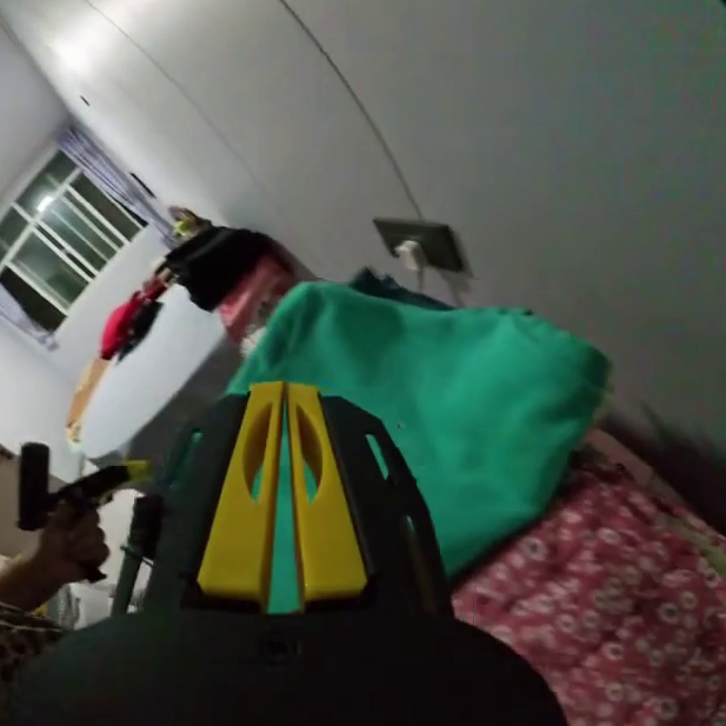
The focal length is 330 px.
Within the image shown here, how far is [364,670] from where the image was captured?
0.126 ft

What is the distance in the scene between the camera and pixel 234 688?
31 mm

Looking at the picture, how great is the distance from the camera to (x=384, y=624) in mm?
46

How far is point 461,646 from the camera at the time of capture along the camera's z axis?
0.144 feet

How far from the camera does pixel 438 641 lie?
1.74 inches

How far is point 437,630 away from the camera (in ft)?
0.15
